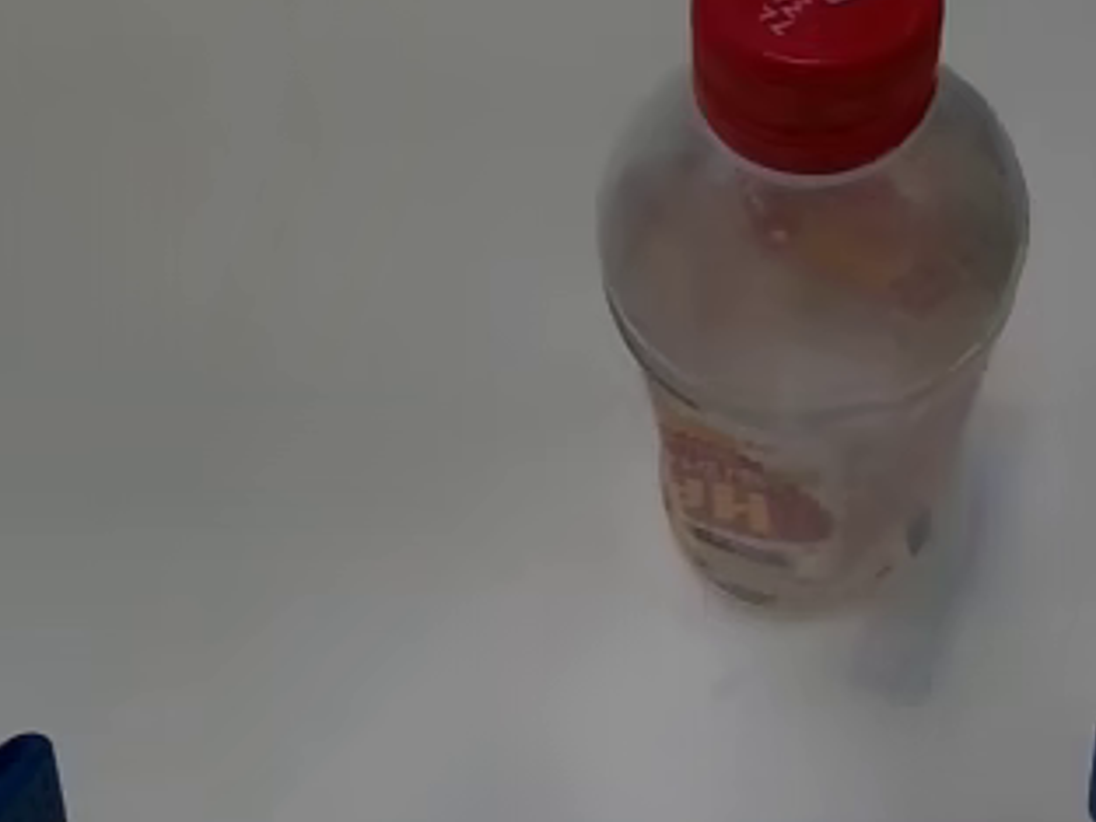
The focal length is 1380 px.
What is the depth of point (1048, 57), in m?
0.388
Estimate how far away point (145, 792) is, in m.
0.349
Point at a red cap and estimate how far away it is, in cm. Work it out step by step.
Pixel: (807, 5)
Endpoints: (691, 24), (943, 24)
Size in the image = 943 - 691 = 252 px
True size ~ 2.9 cm
Distance from the camera = focal length * true size / size in the image = 1380 * 2.9 / 252 = 15.9 cm
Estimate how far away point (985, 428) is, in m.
0.353
